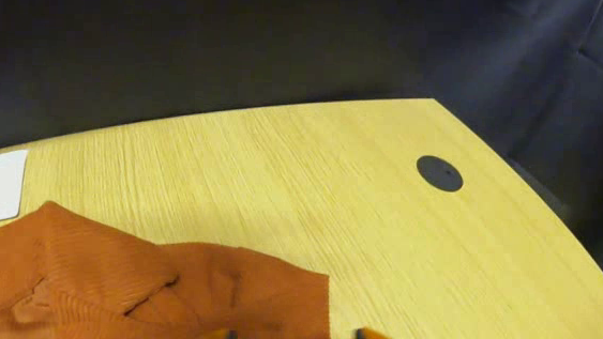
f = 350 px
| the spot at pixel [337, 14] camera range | 283 mm |
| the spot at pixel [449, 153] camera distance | 351 mm |
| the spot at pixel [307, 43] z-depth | 298 mm |
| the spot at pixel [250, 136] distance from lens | 306 mm |
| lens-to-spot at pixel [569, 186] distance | 632 mm |
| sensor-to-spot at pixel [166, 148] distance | 278 mm |
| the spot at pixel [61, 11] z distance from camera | 172 mm |
